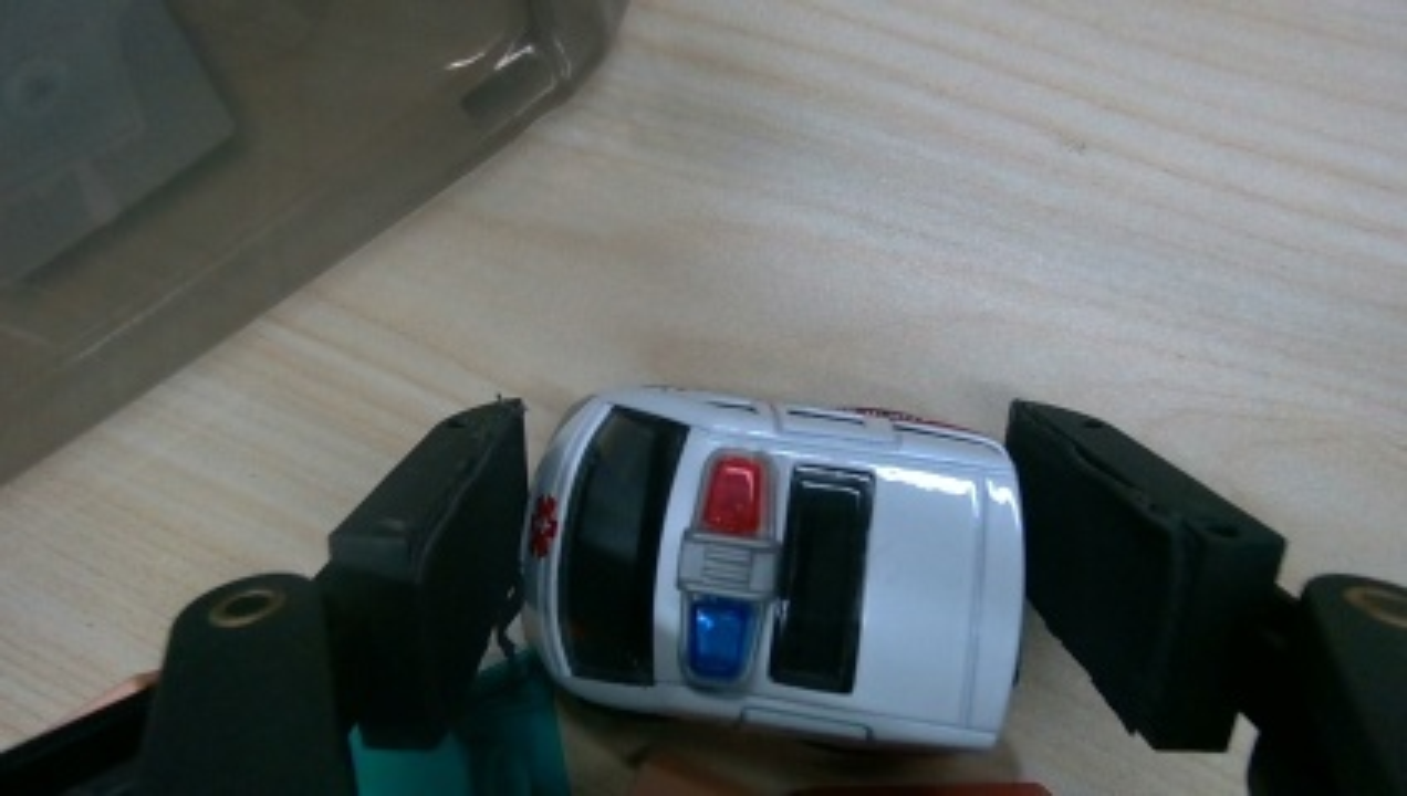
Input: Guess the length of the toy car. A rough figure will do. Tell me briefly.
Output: Approximately 2 inches.
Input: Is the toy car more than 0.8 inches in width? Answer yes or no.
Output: Yes
